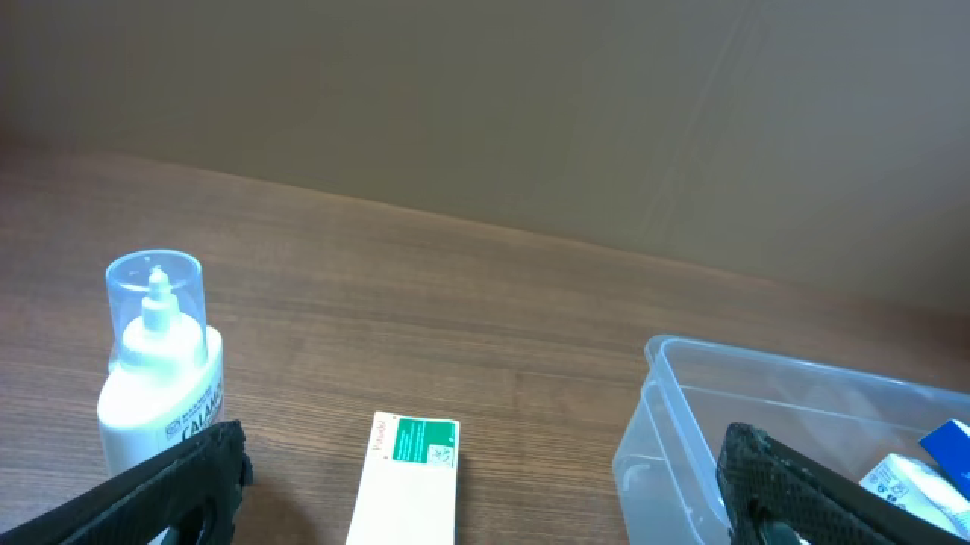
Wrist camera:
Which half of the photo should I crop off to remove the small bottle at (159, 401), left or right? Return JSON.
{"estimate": "left"}
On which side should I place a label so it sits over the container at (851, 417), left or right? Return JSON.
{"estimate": "right"}
